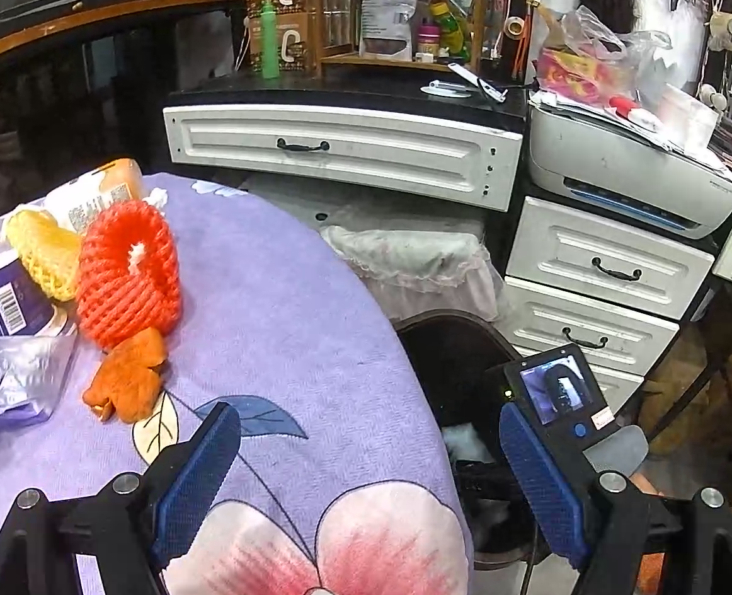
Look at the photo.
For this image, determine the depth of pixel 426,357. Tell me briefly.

Pixel 426,357 has a depth from the camera of 516 millimeters.

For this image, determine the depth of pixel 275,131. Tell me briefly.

Pixel 275,131 has a depth from the camera of 698 millimeters.

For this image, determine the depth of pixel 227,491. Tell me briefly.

Pixel 227,491 has a depth from the camera of 152 millimeters.

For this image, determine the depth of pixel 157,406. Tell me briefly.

Pixel 157,406 has a depth from the camera of 184 millimeters.

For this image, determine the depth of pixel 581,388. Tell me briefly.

Pixel 581,388 has a depth from the camera of 254 millimeters.

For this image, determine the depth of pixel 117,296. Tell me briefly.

Pixel 117,296 has a depth from the camera of 182 millimeters.

